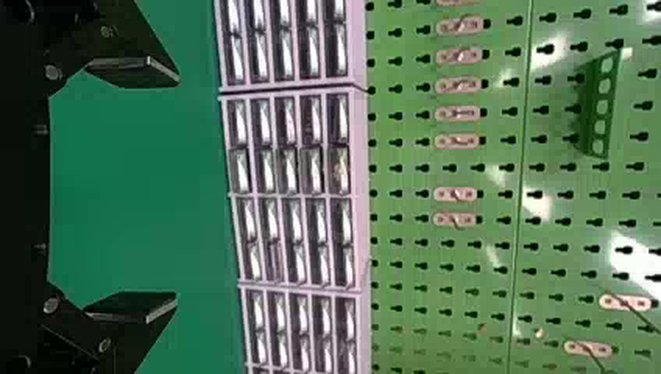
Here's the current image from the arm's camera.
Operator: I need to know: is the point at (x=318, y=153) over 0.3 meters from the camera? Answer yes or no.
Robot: yes
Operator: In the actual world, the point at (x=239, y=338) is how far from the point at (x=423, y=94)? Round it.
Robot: 56 centimeters
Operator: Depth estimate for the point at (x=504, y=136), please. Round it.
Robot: 60 centimeters
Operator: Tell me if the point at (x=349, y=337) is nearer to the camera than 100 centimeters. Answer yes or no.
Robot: yes
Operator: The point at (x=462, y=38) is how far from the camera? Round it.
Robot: 58 centimeters
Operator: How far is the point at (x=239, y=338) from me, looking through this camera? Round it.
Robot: 62 centimeters
